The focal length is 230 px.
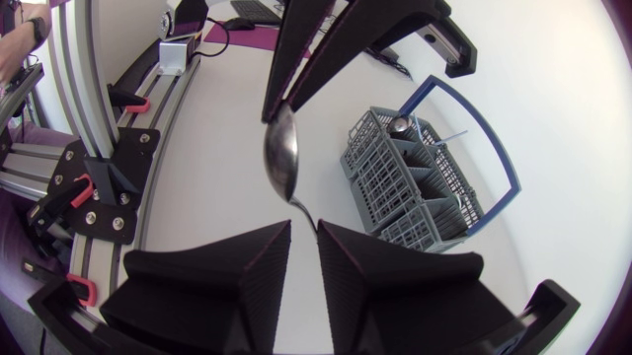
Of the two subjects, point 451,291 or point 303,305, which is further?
point 303,305

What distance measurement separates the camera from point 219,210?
26.6cm

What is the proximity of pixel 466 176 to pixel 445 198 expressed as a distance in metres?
0.431

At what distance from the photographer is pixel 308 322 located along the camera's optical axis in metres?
0.211

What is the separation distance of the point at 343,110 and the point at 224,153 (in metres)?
0.303

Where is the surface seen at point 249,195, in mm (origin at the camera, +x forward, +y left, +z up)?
(295, 78, -40)

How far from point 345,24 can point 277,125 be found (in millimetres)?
42

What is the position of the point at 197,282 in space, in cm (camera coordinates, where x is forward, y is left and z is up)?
(3.7, 2.2, -2.4)

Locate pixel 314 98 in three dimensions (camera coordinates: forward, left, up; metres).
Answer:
(0.508, -0.018, 0.159)

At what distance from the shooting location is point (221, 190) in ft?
0.930

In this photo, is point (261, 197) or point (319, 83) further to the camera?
point (261, 197)

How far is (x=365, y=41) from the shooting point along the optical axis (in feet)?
0.218

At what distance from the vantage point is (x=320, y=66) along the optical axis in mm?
67

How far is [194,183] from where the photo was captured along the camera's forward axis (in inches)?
10.80

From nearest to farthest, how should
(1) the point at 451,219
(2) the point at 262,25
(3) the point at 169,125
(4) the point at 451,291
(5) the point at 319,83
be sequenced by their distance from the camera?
(4) the point at 451,291 < (5) the point at 319,83 < (1) the point at 451,219 < (3) the point at 169,125 < (2) the point at 262,25

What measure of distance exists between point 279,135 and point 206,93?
402 mm

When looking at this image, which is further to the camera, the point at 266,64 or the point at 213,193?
the point at 266,64

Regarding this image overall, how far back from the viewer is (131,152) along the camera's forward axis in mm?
185

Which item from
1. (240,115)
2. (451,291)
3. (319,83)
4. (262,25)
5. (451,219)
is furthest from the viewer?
(262,25)

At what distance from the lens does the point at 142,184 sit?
0.198m

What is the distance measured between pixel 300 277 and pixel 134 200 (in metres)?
0.209

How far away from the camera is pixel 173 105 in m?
0.296

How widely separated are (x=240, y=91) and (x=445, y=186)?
0.411 m
